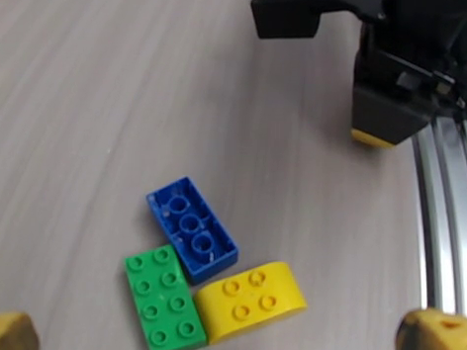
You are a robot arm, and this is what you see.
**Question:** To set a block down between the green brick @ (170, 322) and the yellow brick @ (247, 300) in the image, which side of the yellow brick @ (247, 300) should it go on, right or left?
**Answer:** left

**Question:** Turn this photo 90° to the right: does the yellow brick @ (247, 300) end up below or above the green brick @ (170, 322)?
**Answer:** below

